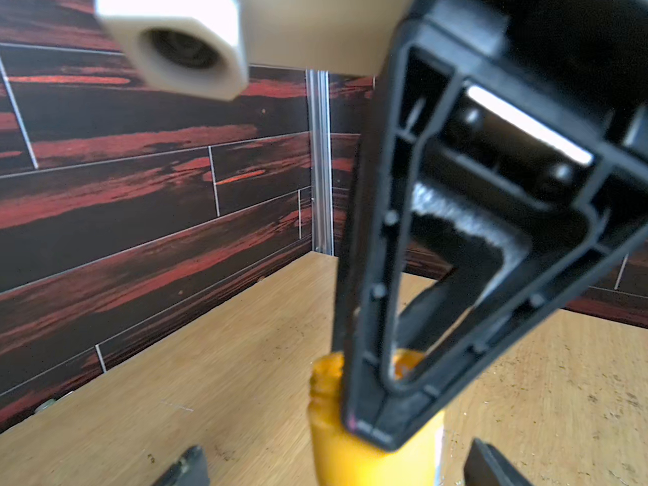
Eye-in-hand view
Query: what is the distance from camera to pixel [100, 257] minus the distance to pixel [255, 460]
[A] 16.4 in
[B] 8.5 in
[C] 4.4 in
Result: [C] 4.4 in
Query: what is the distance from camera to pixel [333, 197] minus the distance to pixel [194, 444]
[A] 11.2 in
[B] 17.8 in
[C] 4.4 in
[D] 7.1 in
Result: [B] 17.8 in
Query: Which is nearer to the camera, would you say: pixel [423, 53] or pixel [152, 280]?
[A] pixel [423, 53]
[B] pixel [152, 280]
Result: [A] pixel [423, 53]
